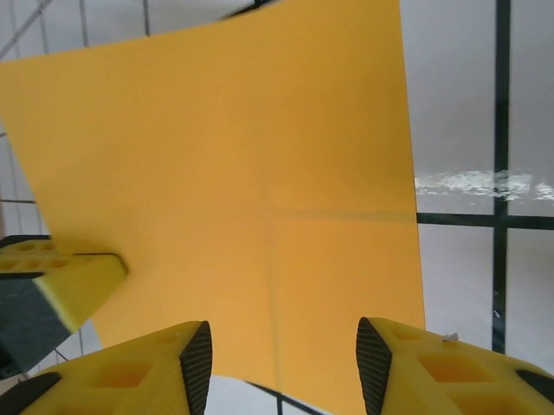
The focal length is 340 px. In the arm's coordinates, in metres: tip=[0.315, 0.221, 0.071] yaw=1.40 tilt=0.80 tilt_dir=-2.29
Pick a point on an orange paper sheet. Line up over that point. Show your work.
Orange paper sheet: pixel (231, 155)
Spot straight below the gripper: (381, 285)
Gap right in the image ~ -0.083 m
Gap up in the image ~ 0.059 m
Image right, in the arm's axes = (cos(yaw), sin(yaw)) = (cos(1.40), sin(1.40)) = (0.170, 0.985)
Image up, in the arm's axes = (-sin(yaw), cos(yaw)) = (-0.985, 0.170)
Move = gap right * image right + gap up * image up = -0.083 * (0.170, 0.985) + 0.059 * (-0.985, 0.170) = (-0.072, -0.072) m
Target = tip + move = (0.315, 0.221) + (-0.072, -0.072) = (0.243, 0.149) m
Distance to move = sqrt((-0.072)**2 + (-0.072)**2) = 0.102 m
Lined up to begin with (within 0.02 m)? 0.102 >= 0.02, so no
